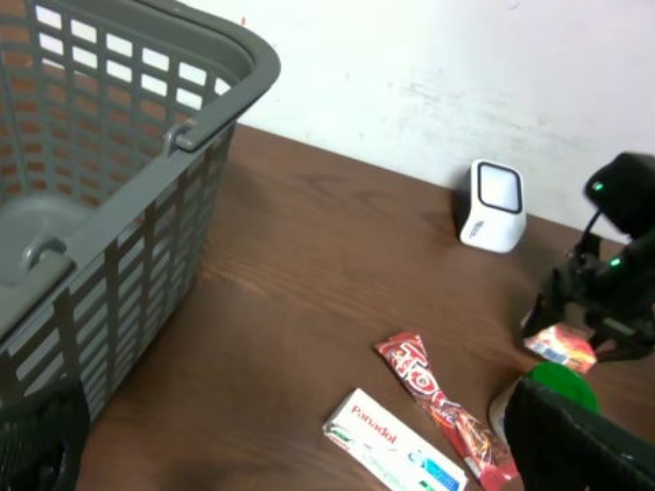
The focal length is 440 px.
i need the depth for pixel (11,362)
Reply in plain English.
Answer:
Pixel (11,362) sits 180 millimeters from the camera.
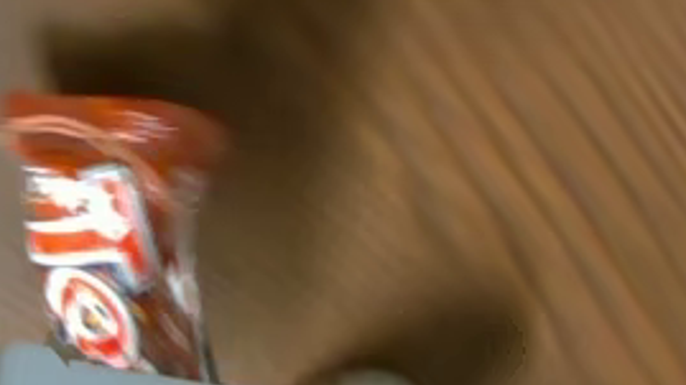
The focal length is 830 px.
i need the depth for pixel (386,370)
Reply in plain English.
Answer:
Pixel (386,370) sits 299 millimeters from the camera.
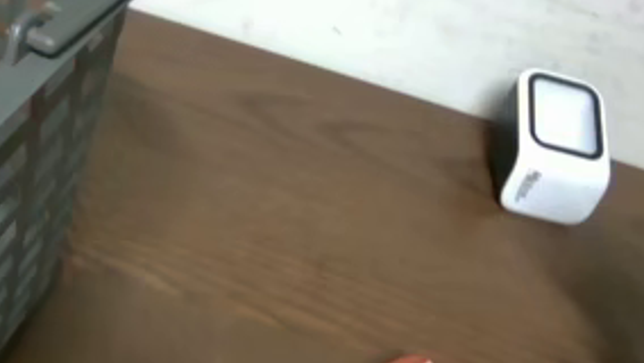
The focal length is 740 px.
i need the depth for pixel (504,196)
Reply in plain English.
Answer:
Pixel (504,196) sits 689 millimeters from the camera.
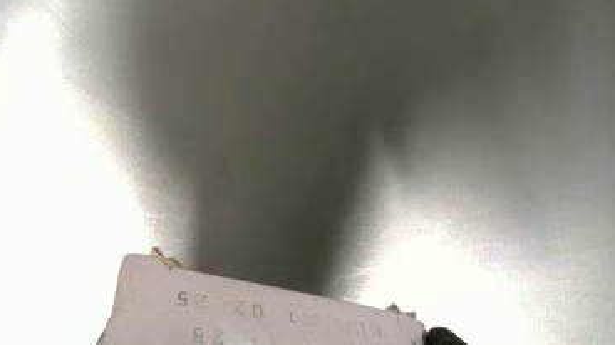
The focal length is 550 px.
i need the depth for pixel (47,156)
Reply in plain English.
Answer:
Pixel (47,156) sits 127 millimeters from the camera.
